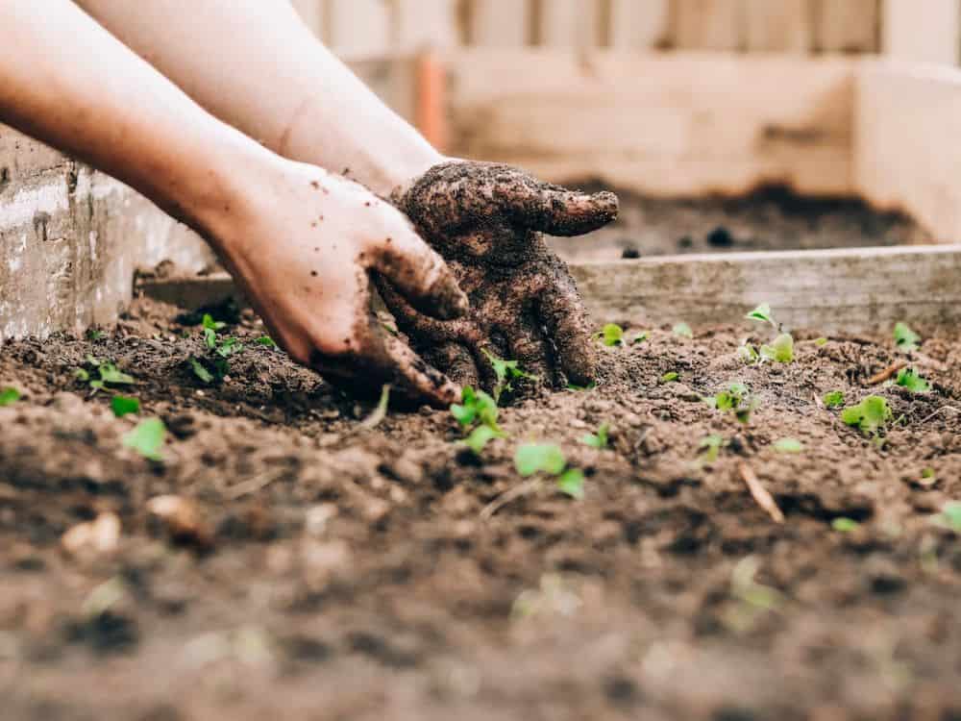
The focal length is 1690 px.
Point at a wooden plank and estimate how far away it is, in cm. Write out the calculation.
Position in the image: (657, 118)
Endpoints: (450, 107), (850, 130)
Size in pixels = √((850 − 450)² + (130 − 107)²) = 401 px
Physical size ≈ 44.8 cm
Distance from the camera = focal length × physical size / size in pixels = 1690 × 44.8 / 401 = 188.8 cm
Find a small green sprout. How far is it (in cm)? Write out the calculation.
Position in the image: (550, 466)
Endpoints: (518, 448), (583, 486)
Size in pixels = √((583 − 518)² + (486 − 448)²) = 75 px
Physical size ≈ 3.5 cm
Distance from the camera = focal length × physical size / size in pixels = 1690 × 3.5 / 75 = 78.9 cm
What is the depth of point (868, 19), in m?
1.969
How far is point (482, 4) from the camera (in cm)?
208.8
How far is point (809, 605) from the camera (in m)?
0.705
